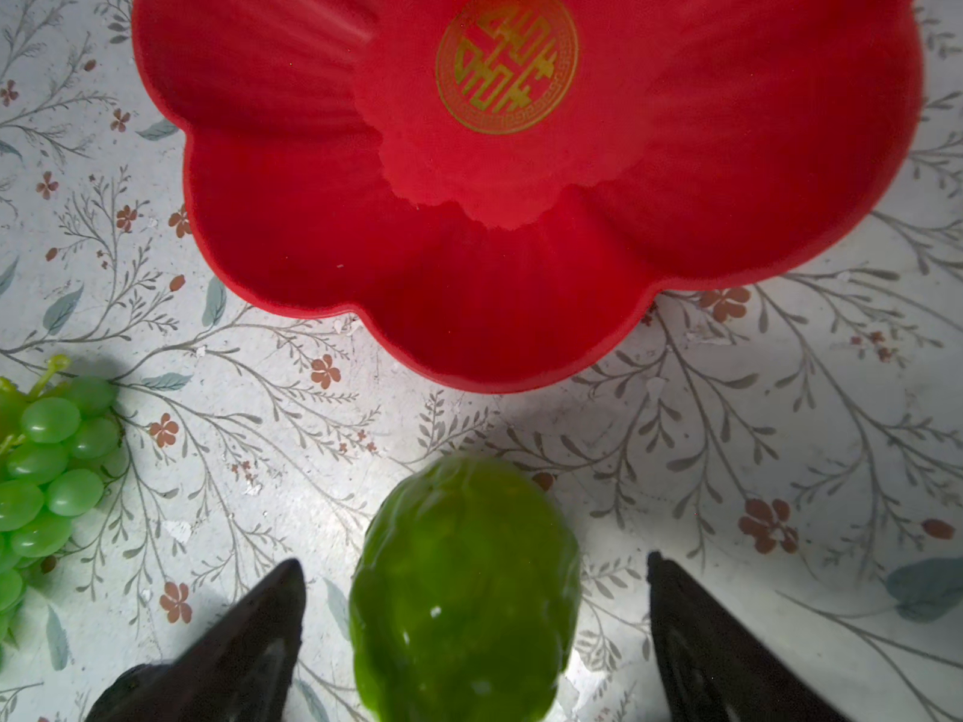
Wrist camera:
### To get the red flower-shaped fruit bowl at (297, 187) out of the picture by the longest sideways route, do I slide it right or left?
right

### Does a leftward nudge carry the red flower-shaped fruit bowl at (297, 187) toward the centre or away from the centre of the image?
away from the centre

